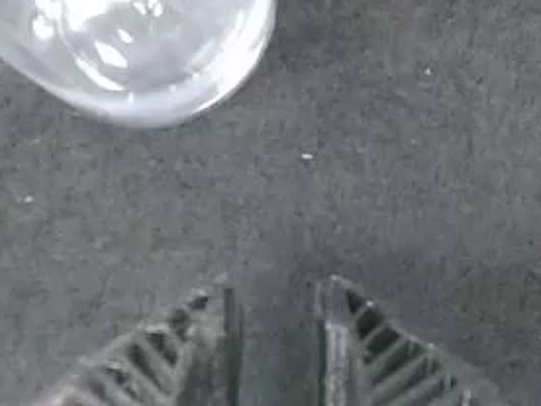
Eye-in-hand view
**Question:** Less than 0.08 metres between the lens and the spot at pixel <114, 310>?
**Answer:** No

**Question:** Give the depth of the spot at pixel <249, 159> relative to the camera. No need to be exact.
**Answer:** 0.16 metres

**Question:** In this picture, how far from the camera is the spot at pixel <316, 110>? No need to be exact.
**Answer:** 0.16 metres

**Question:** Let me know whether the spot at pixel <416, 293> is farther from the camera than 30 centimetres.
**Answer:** No

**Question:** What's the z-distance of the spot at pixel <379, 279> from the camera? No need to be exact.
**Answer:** 0.16 metres

